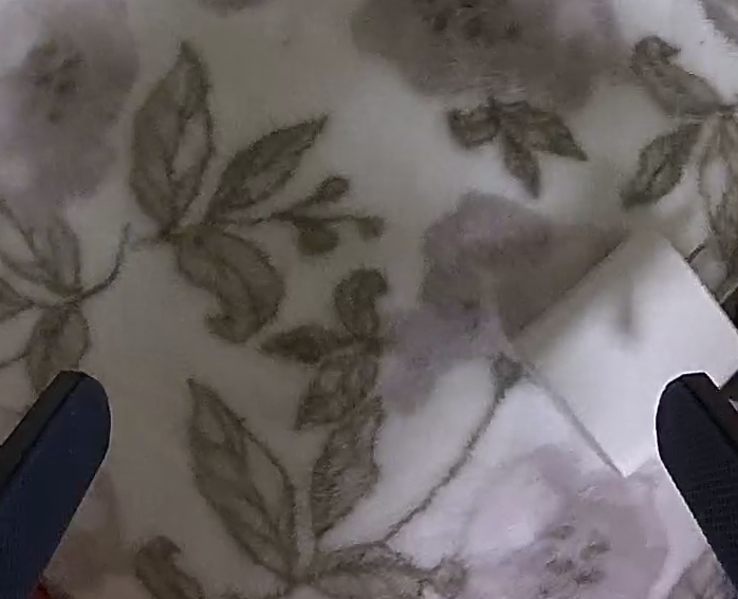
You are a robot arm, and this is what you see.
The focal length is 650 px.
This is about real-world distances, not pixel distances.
How far would I have to move to get from pixel 649,3 to pixel 204,587 in a straight line? Reply in plain English.

Best guess: 8.0 in.

From the camera, how far is pixel 665,31? Reply in plain English.

Roughly 6.0 in from the viewpoint.

So how far away from us is pixel 68,127 in this picture? Reply in plain English.

Looks like 6.6 in.

How far into the scene is pixel 108,345, counting from the camera? Reply in plain English.

About 6.6 in from the camera.

Please report the distance between the lens and pixel 649,3. Reply in plain English.

Maybe 6.0 in.

camera to pixel 204,587 distance pls
Reply in plain English.

Roughly 6.5 in.

Pixel 108,345 to pixel 68,127, how far? Reply in plain English.

I'd say 2.5 in.

